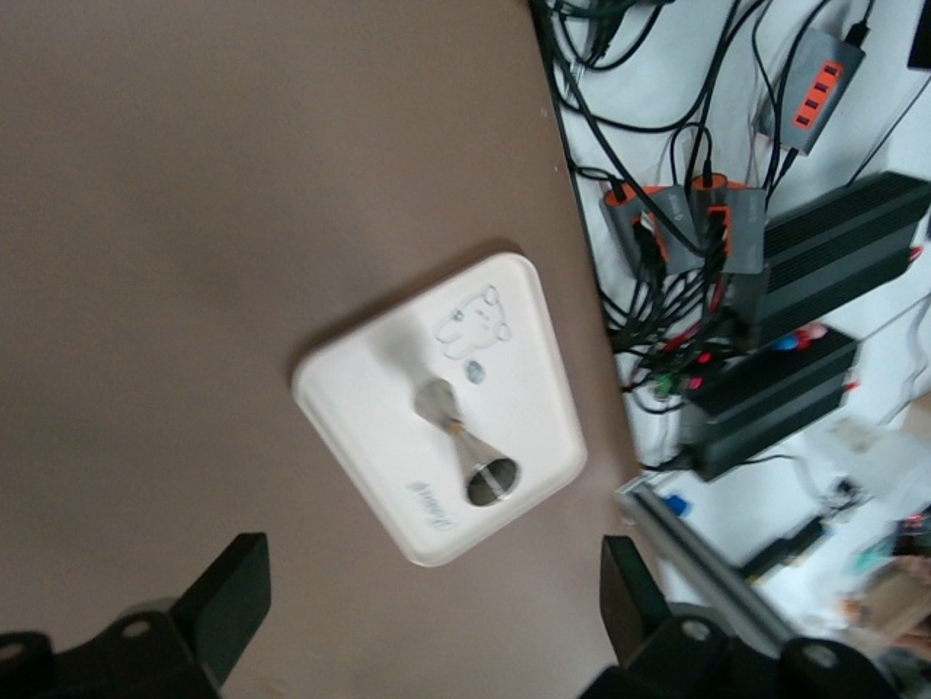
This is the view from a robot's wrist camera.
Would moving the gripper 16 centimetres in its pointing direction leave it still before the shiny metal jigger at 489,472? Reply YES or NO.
YES
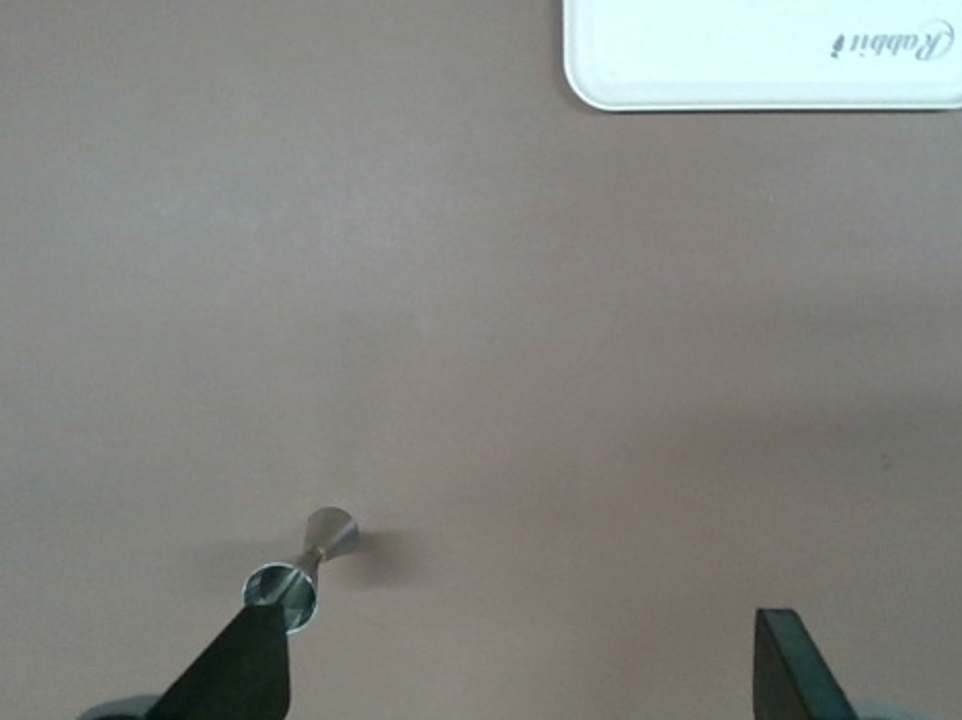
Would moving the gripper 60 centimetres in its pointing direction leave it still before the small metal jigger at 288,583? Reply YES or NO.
NO
